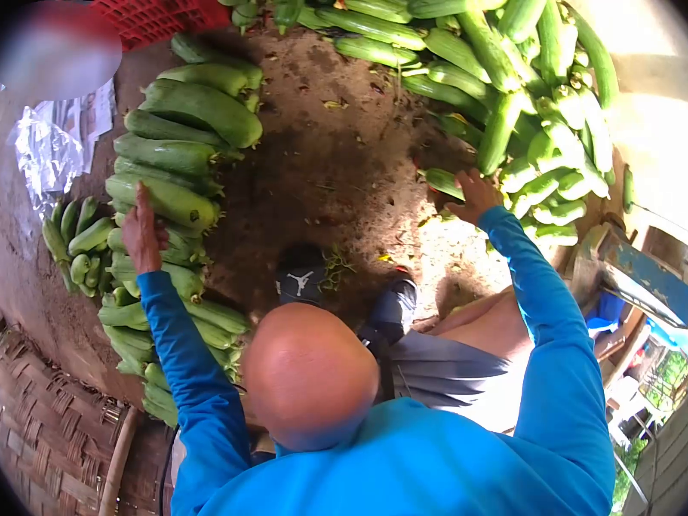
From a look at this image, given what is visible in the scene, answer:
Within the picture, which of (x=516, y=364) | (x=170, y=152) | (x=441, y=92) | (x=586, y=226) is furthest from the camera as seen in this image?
(x=586, y=226)

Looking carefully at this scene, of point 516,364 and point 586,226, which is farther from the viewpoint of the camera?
point 586,226

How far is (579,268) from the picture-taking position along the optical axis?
2.020 ft

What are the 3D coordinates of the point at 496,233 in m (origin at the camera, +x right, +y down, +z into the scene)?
(0.258, -0.044, 0.394)

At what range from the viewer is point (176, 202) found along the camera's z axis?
1.133 feet

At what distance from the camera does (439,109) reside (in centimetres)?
50.5

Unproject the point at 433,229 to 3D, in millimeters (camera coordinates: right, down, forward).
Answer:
(218, -70, 619)

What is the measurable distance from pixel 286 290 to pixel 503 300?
451mm

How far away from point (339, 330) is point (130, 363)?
0.782 metres

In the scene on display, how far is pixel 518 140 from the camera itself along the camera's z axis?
50.3 centimetres

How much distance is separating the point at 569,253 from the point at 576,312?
2.301 feet

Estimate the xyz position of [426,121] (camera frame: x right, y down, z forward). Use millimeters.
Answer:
(183, -312, 517)

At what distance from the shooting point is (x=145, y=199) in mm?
314

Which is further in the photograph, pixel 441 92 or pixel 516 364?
pixel 441 92

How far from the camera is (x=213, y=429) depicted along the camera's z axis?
0.247m

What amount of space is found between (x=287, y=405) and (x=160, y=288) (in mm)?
296

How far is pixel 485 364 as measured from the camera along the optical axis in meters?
0.381

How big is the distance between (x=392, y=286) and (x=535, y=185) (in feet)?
1.468

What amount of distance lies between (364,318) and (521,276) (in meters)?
0.436

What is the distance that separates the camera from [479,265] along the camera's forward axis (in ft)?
2.275

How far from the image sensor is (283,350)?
6.85 inches

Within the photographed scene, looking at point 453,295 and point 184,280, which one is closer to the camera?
point 184,280

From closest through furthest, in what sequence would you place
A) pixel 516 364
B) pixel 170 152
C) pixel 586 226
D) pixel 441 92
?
pixel 170 152 → pixel 516 364 → pixel 441 92 → pixel 586 226
